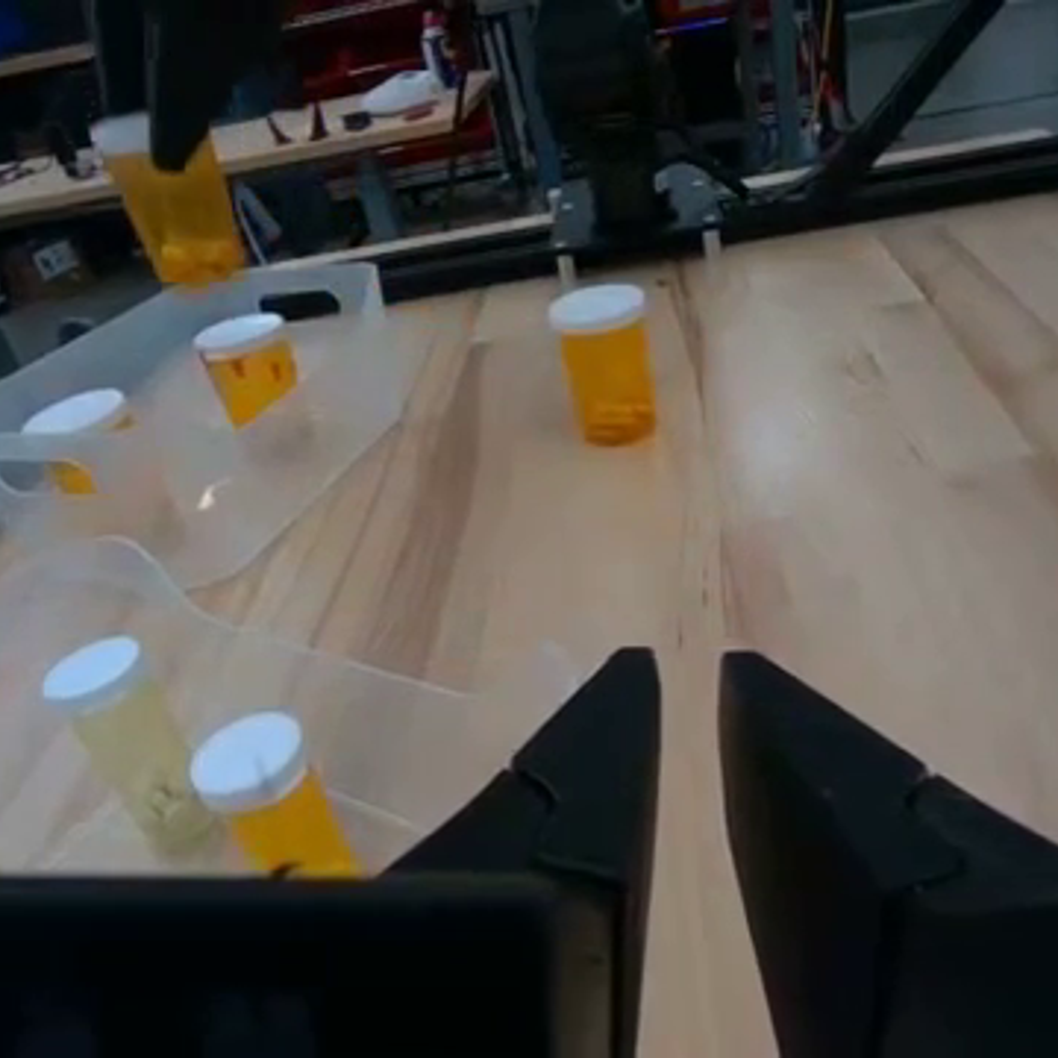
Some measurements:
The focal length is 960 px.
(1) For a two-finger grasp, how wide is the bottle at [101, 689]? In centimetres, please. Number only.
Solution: 2.4
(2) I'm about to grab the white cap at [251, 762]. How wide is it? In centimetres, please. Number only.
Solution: 2.6
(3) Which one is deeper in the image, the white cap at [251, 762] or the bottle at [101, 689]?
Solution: bottle
